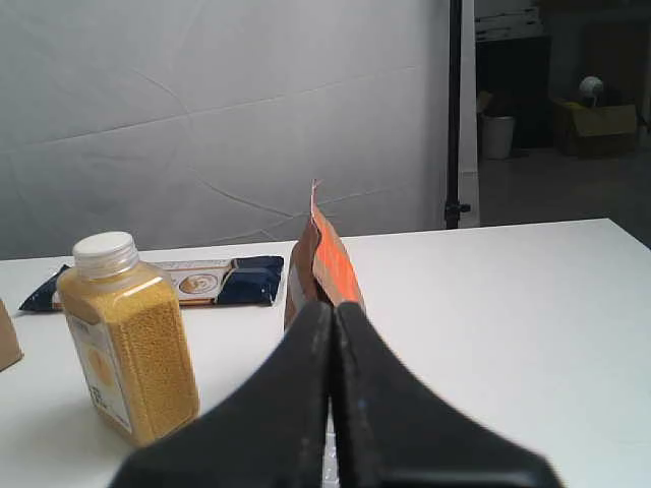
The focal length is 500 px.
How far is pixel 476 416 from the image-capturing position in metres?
0.392

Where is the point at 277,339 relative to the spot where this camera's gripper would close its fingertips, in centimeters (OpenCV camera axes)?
(-5.0, 8.4, 39.1)

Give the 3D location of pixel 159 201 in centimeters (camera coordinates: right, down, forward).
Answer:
(-32.6, -4.3, 99.3)

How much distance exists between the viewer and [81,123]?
0.922 m

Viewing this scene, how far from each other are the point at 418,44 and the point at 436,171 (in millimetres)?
242

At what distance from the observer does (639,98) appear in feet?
10.855

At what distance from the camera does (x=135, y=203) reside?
98.9 centimetres

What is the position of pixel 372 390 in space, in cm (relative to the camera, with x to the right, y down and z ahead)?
(0.7, 2.6, 7.7)

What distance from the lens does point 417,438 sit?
0.202 feet

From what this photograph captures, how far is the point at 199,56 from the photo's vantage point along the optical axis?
893 mm

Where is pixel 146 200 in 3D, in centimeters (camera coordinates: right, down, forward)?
(-34.9, -4.5, 99.0)

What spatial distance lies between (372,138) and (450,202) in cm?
19.1

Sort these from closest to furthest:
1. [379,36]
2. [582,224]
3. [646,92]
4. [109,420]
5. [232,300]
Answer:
[109,420], [232,300], [582,224], [379,36], [646,92]

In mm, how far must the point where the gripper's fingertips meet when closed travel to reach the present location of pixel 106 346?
290

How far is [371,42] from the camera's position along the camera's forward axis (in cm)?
89.8

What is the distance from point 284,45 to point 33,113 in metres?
0.466

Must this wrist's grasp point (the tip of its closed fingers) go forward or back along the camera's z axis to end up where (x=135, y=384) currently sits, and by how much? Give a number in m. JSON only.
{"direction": "forward", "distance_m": 0.243}

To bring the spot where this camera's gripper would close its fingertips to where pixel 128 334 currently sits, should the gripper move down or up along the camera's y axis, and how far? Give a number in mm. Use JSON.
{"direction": "down", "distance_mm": 43}

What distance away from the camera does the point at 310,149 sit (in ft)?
3.179

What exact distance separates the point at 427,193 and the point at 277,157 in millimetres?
310

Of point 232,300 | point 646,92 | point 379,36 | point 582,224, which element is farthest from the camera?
point 646,92

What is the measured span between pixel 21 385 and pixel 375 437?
0.523m

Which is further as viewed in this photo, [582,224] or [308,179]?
[308,179]

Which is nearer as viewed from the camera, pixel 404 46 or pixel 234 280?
pixel 234 280

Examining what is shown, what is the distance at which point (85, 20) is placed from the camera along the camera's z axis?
2.816 feet

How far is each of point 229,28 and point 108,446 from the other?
70.5 cm
